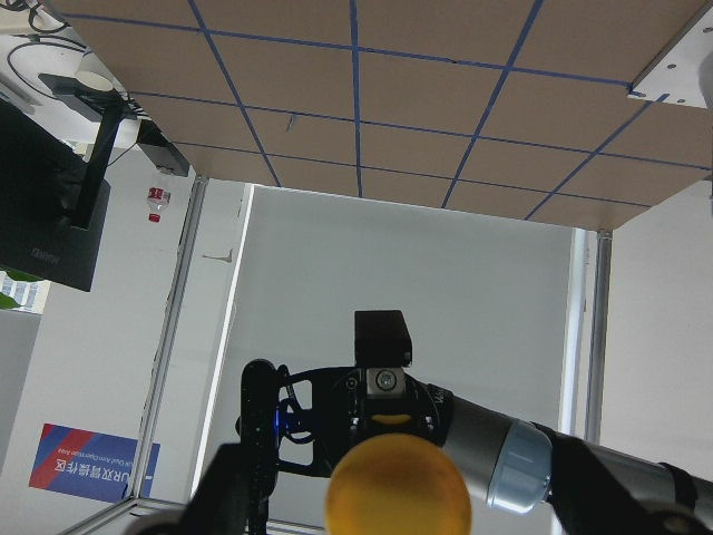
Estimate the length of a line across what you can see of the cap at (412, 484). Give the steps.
Real span ≈ 6.5 cm
Opposite edges: (329, 484), (465, 484)
Span in the image = 465 − 329 = 136 px
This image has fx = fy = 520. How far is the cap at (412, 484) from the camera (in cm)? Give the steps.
Distance = focal length × real span / span in the image = 520 × 6.5 / 136 = 24.9 cm
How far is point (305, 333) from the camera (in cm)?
220.2
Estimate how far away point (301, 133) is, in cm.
112.8
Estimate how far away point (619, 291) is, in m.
2.141
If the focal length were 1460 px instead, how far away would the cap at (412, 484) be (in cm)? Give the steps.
Distance = focal length × real span / span in the image = 1460 × 6.5 / 136 = 69.8 cm
